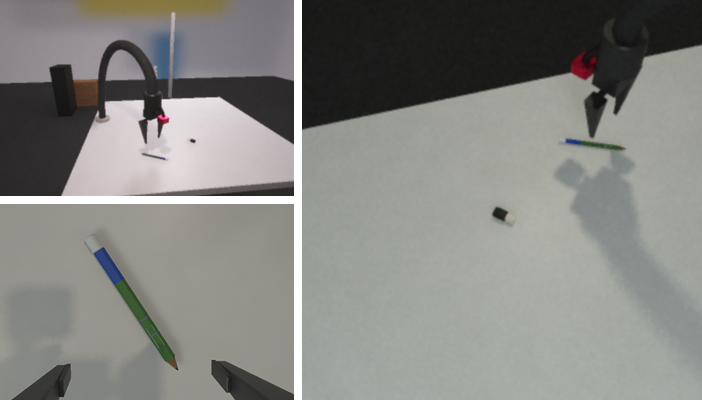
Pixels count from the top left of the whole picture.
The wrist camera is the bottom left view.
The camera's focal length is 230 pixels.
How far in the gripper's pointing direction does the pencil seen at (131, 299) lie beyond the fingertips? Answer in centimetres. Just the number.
6.7

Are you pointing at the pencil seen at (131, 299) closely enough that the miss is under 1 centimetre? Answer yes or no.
no

